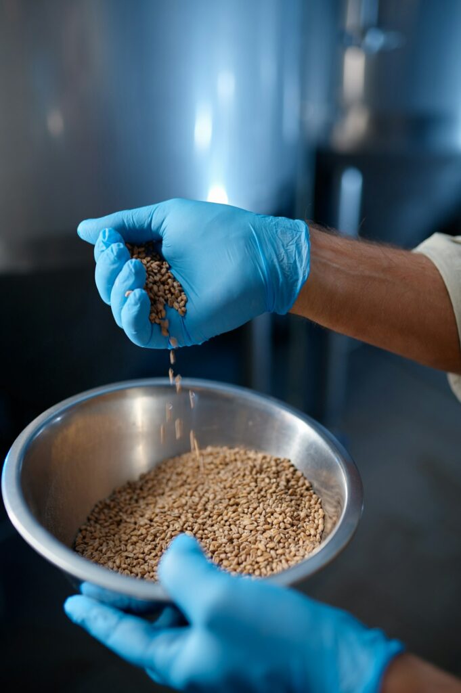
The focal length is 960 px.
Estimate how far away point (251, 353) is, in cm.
90.5
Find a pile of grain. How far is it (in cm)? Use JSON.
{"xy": [208, 509], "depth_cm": 67.5}
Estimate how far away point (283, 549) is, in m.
0.633
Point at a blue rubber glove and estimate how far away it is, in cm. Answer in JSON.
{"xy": [202, 264], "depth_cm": 67.1}
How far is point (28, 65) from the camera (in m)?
0.655
